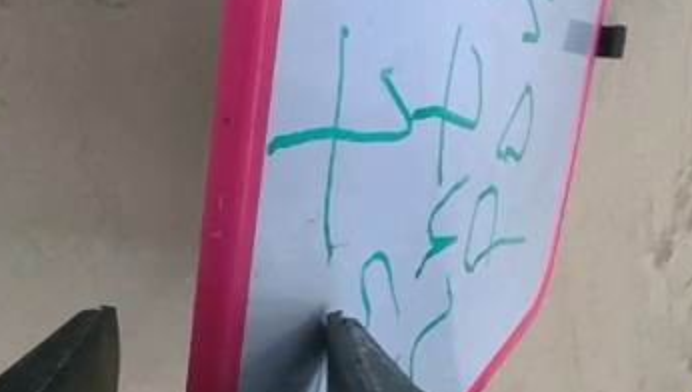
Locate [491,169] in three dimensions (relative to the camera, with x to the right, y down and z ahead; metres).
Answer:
(0.040, -0.008, 0.246)

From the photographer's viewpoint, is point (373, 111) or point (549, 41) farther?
point (549, 41)

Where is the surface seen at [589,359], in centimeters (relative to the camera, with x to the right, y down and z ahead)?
(12.1, 8.2, 44.5)

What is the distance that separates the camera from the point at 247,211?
0.11 m

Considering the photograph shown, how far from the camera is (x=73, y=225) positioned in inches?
11.04

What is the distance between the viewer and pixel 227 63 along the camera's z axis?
0.358ft

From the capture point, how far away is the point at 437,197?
201 millimetres

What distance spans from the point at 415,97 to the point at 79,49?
0.462ft

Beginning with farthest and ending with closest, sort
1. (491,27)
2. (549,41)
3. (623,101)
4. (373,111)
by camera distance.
(623,101)
(549,41)
(491,27)
(373,111)

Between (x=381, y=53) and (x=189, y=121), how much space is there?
0.16 meters

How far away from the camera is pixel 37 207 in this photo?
0.894 feet

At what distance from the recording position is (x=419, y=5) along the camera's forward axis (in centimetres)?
16.1

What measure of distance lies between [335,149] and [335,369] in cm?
3.5

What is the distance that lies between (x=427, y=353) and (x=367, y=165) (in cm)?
8.6

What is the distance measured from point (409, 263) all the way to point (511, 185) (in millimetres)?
91

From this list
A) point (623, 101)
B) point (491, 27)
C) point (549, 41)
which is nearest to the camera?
point (491, 27)

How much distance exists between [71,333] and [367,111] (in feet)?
0.20

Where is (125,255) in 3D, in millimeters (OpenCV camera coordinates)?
(-77, 21, 293)

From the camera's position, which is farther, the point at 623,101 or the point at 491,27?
the point at 623,101

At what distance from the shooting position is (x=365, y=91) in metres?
0.15

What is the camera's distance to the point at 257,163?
11.4cm

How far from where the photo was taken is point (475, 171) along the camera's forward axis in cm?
22.8
